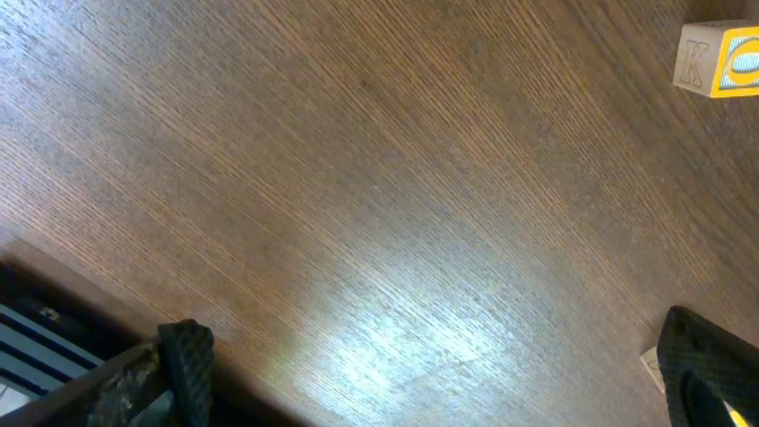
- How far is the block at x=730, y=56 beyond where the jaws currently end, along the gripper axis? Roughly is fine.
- approximately 0.12 m
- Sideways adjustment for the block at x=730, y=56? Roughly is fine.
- right 0.14 m
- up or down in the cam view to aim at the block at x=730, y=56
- up
